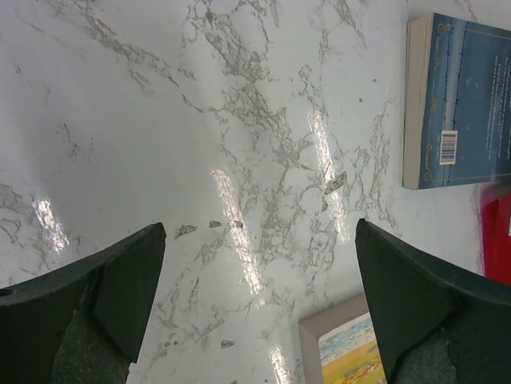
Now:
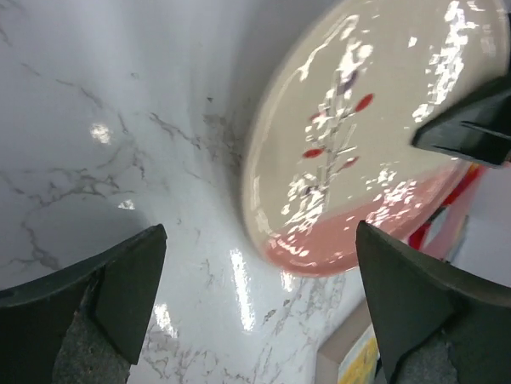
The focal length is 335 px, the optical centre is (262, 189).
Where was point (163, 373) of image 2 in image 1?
[16, 238]
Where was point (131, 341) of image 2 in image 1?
on the gripper
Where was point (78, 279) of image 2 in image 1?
on the gripper
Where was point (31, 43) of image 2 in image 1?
out of view
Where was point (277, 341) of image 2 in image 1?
[208, 273]
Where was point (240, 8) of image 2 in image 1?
out of view
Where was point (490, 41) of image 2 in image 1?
out of view
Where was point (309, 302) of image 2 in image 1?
[262, 240]
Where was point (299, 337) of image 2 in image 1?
[253, 285]
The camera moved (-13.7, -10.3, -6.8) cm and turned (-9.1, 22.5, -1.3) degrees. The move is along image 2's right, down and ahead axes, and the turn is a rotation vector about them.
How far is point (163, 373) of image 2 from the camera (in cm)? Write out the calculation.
In image 1: (16, 238)
Lens distortion: small
Without the rotation = (16, 238) rotated by (9.1, -22.5, 1.3) degrees = (-285, 185)
Shift in x = -285 − 163 = -448 px
Pixels from centre = -285 − 262 = -547 px
Depth = (focal length × move right − pixels from centre × move ahead) / shift = (335 × (-13.7) − (-547) × (-6.8)) / (-448) = (-4589.5 − 3719.6) / (-448) = -8309.1 / (-448) = 18.5 cm
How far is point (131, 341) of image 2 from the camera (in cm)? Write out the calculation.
In image 1: it moves with the camera, so can't triangulate
Estimated depth ≈ 11.0 cm
